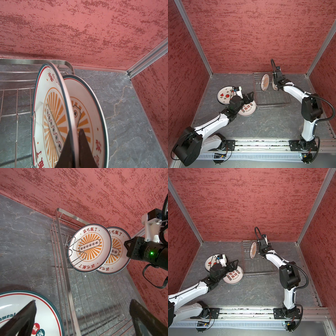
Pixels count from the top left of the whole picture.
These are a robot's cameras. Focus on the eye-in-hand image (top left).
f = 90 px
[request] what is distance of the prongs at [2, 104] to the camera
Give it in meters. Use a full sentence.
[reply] Measured from the camera, the prongs at [2, 104] is 0.221 m away.
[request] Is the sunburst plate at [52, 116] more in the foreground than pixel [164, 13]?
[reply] Yep
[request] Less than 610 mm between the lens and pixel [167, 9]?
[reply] Yep
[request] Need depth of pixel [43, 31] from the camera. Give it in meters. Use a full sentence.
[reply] Pixel [43, 31] lies at roughly 0.247 m from the camera.
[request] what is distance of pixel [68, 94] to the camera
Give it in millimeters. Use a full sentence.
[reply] Along the camera's viewing axis, pixel [68, 94] is 79 mm out.
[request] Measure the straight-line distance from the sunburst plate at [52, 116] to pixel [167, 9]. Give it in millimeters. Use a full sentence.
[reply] The distance separating the sunburst plate at [52, 116] and pixel [167, 9] is roughly 399 mm.
